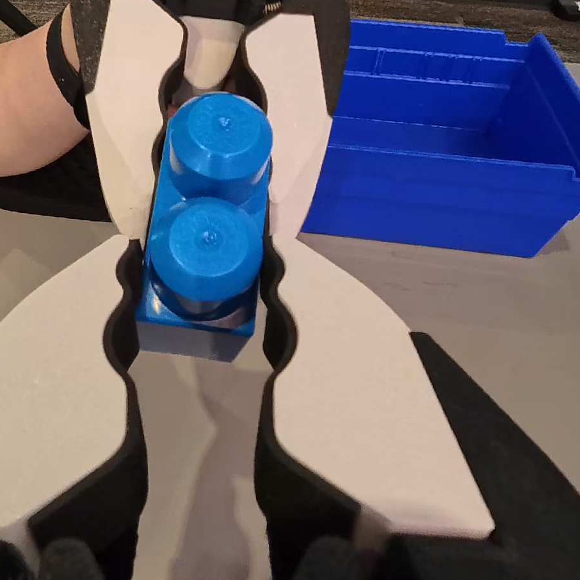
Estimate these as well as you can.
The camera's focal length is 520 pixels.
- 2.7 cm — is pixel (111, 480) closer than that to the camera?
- No.
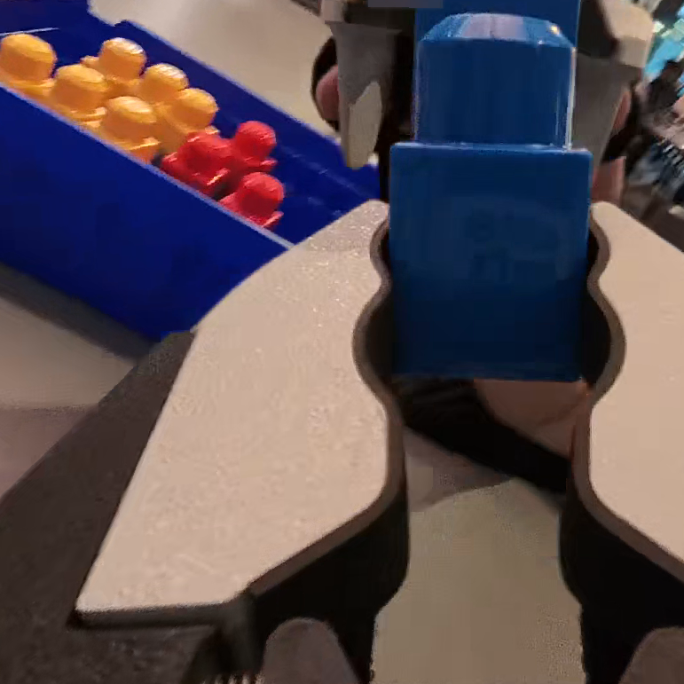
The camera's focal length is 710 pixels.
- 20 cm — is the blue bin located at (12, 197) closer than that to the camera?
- No.
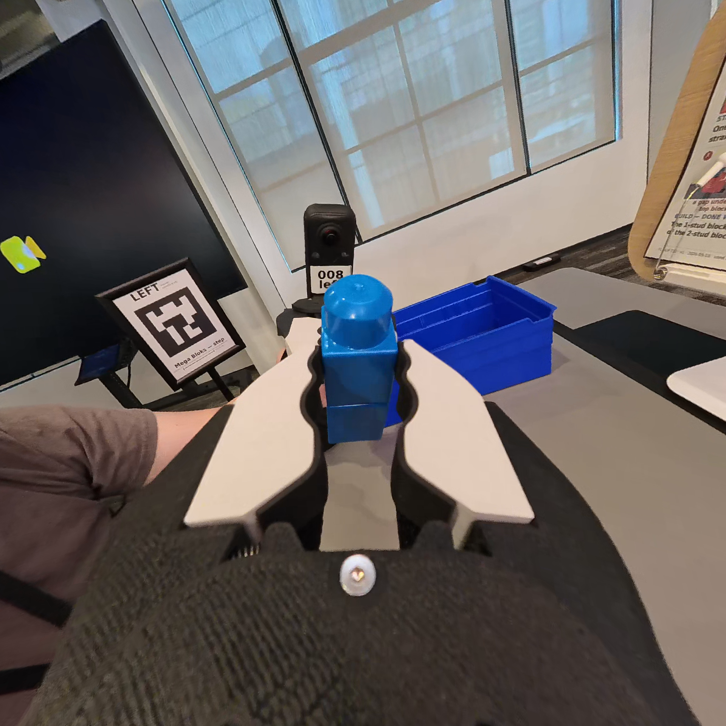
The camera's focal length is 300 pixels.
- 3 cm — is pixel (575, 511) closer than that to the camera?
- No.
